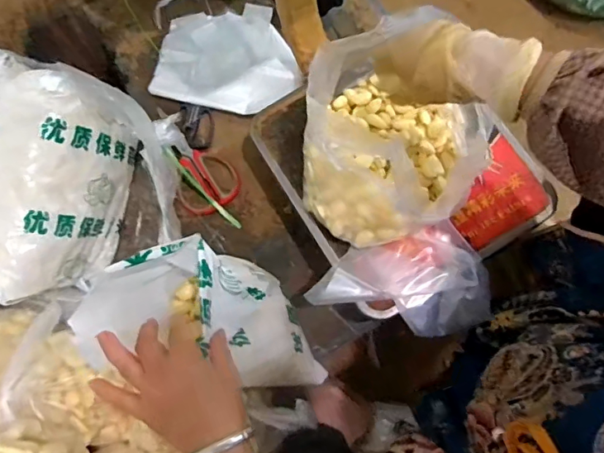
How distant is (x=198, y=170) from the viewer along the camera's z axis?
72.6 cm

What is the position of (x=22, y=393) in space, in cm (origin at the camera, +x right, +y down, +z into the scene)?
(-31.2, 18.7, 52.8)

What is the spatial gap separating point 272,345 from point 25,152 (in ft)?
1.239

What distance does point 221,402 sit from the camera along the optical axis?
1.175ft

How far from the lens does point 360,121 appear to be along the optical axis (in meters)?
0.580

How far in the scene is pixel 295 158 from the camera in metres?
0.648

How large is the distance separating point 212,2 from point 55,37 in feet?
0.975

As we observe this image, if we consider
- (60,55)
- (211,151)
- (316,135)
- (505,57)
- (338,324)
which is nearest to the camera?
(505,57)

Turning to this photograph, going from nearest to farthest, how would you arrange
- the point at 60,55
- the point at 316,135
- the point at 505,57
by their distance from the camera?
1. the point at 505,57
2. the point at 316,135
3. the point at 60,55

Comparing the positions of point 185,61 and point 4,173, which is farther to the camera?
point 185,61

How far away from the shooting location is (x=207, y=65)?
0.755 m

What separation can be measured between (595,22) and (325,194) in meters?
0.748

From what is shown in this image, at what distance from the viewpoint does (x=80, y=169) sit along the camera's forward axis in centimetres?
60.3

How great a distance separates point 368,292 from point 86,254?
402mm

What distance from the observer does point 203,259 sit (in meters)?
0.458

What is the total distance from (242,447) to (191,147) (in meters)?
0.511

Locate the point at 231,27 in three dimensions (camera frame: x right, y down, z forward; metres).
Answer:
(-0.117, -0.332, 0.777)

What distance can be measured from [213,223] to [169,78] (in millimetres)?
258

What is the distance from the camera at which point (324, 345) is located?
674 millimetres

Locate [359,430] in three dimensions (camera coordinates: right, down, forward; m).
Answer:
(0.088, 0.309, 0.699)

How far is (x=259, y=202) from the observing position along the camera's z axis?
728mm

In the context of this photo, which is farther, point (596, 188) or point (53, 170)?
point (53, 170)
